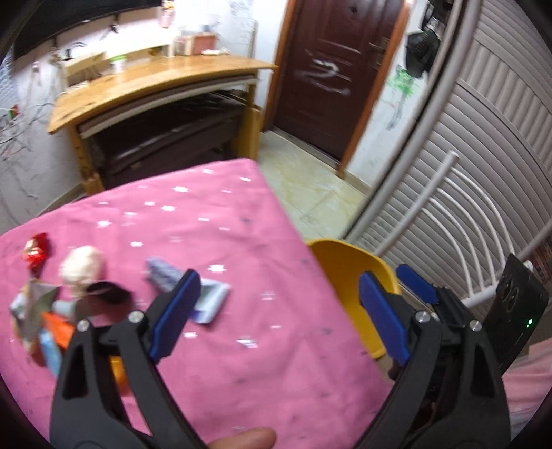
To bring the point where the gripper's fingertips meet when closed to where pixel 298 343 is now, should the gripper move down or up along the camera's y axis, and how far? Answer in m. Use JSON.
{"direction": "down", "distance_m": 0.076}

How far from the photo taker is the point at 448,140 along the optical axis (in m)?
0.537

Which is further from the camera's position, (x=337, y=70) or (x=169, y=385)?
(x=337, y=70)

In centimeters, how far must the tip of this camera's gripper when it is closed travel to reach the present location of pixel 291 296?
7.7

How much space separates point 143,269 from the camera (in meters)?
0.179

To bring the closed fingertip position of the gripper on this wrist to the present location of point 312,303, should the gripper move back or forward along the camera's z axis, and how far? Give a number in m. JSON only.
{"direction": "forward", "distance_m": 0.063}

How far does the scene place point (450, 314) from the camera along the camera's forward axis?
0.132 metres

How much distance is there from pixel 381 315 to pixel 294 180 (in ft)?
5.131

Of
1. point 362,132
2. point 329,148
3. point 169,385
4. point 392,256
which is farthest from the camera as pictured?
point 329,148

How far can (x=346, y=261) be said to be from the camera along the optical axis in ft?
1.343

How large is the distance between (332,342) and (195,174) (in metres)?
0.264

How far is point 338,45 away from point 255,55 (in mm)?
791

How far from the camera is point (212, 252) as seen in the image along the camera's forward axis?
0.209 m

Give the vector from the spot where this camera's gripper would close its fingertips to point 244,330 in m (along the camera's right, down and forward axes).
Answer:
(-0.031, 0.063, 0.034)

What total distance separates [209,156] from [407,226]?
1175 mm

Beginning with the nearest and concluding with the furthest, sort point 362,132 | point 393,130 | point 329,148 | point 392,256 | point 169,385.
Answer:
point 169,385 → point 392,256 → point 393,130 → point 362,132 → point 329,148

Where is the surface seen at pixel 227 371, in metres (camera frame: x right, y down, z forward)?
(-0.042, 0.125, 0.138)

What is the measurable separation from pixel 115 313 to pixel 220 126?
1140 millimetres

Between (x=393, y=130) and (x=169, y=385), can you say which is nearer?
(x=169, y=385)

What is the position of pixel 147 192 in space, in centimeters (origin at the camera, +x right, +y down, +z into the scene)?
(-17.3, -3.3, 24.1)

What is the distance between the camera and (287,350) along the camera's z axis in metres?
0.160

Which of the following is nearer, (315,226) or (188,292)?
(188,292)

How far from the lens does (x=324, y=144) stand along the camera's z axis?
1730 millimetres

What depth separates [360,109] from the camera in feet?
4.432

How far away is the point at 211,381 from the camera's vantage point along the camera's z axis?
0.128 meters

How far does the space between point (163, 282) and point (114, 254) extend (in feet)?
0.287

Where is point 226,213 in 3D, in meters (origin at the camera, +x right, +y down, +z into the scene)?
(-0.062, -0.006, 0.245)
